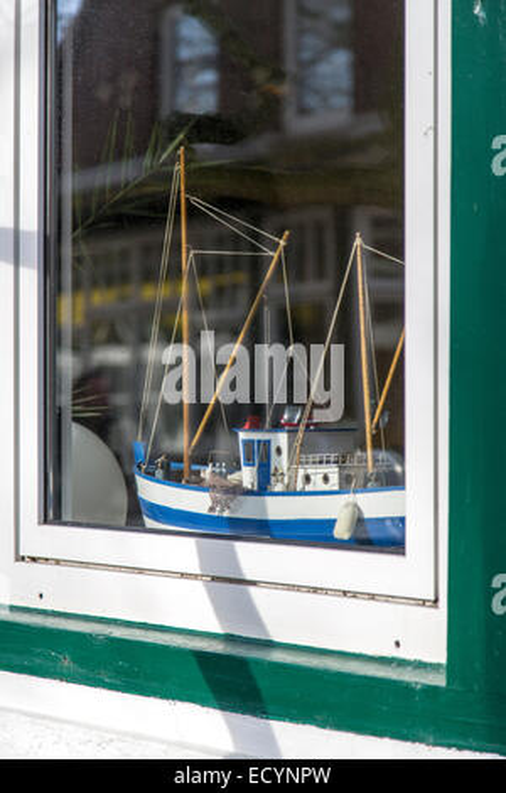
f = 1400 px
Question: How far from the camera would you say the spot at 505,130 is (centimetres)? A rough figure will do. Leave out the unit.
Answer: 124

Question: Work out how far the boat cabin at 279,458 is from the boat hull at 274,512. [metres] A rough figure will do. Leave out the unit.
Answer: 0.09

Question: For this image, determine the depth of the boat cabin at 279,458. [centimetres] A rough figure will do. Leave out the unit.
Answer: 152

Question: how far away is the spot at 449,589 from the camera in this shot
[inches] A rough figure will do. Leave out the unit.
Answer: 49

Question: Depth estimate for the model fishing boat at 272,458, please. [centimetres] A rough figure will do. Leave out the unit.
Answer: 153

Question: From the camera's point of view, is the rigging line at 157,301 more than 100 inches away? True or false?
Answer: false

